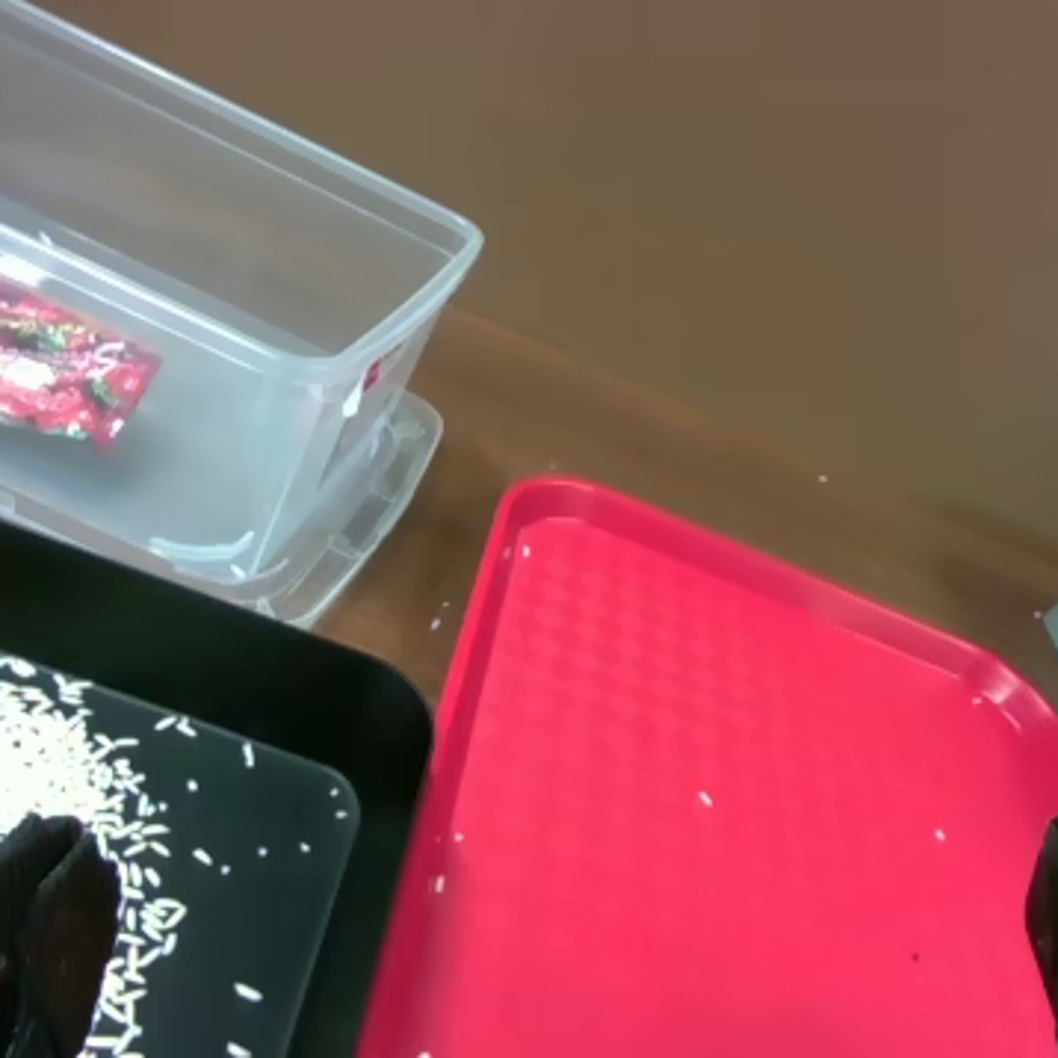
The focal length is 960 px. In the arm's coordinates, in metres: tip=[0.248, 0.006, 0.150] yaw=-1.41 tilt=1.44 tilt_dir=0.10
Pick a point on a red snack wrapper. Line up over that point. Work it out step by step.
Red snack wrapper: at (42, 364)
Spot straight below the gripper: below the image
Offset right in the image ≈ -0.132 m
Offset up in the image ≈ 0.210 m
Image right, in the arm's axes = (cos(yaw), sin(yaw)) = (cos(-1.41), sin(-1.41)) = (0.160, -0.987)
Image up, in the arm's axes = (-sin(yaw), cos(yaw)) = (0.987, 0.160)
Move = offset right · image right + offset up · image up = -0.132 · (0.160, -0.987) + 0.210 · (0.987, 0.160) = (0.186, 0.164) m
Goal = tip + move = (0.248, 0.006) + (0.186, 0.164) = (0.434, 0.170) m
Distance to move = √(0.186² + 0.164²) = 0.248 m
Lined up before the move (within 0.02 m)? 0.248 ≥ 0.02, so no
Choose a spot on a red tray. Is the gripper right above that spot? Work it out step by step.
Red tray: at (752, 787)
Spot straight below the gripper: below the image
Offset right in the image ≈ 0.143 m
Offset up in the image ≈ 0.184 m
Image right, in the arm's axes = (cos(yaw), sin(yaw)) = (cos(-1.41), sin(-1.41)) = (0.160, -0.987)
Image up, in the arm's axes = (-sin(yaw), cos(yaw)) = (0.987, 0.160)
Move = offset right · image right + offset up · image up = 0.143 · (0.160, -0.987) + 0.184 · (0.987, 0.160) = (0.204, -0.112) m
Goal = tip + move = (0.248, 0.006) + (0.204, -0.112) = (0.452, -0.106) m
Distance to move = √(0.204² + (-0.112)²) = 0.233 m
Lined up (within 0.02 m)? 0.233 ≥ 0.02, so no
